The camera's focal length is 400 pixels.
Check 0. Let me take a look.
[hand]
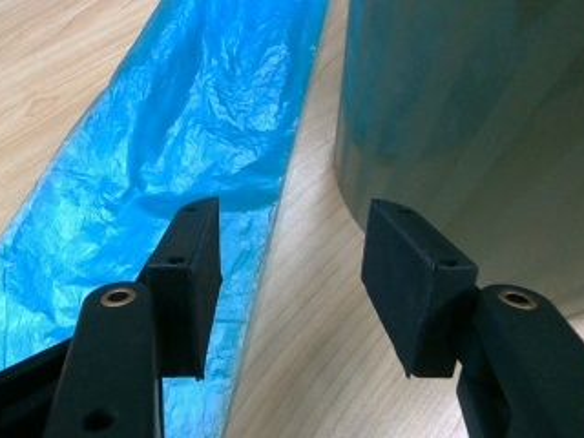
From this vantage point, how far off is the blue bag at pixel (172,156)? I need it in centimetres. 20.6 cm
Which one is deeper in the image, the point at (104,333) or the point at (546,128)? The point at (546,128)
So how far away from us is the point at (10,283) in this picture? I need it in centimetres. 15.8 cm
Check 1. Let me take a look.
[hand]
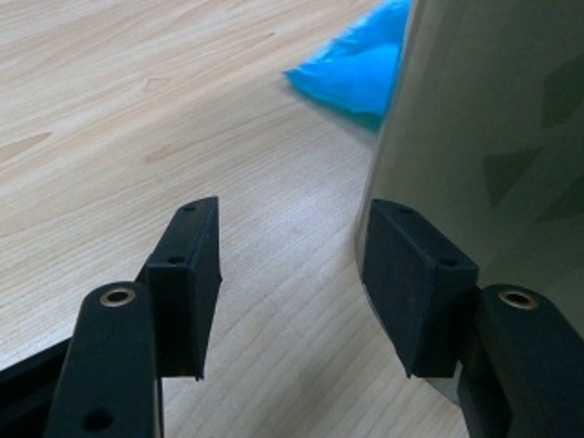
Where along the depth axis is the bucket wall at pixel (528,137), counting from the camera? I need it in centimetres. 11.0 cm
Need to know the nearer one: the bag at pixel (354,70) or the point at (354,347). The point at (354,347)
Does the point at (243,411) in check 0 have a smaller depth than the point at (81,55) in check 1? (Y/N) Y
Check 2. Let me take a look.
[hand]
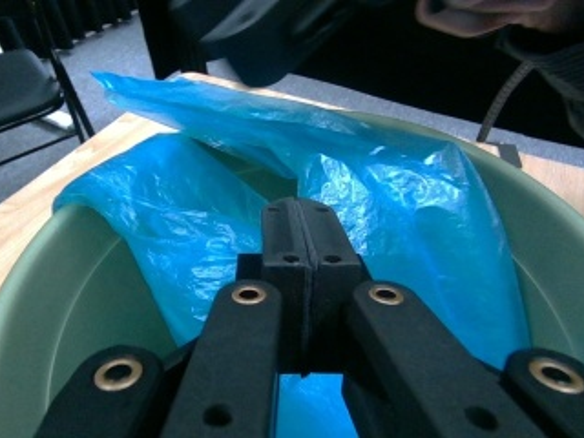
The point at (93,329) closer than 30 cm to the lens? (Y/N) Y
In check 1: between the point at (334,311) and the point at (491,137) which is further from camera The point at (334,311)
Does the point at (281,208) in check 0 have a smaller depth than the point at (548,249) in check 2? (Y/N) N
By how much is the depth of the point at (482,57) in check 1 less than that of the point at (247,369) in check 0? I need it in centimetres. 5.1 cm
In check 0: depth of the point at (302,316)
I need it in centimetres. 16.9 cm
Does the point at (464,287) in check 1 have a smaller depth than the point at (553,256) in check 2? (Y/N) Y
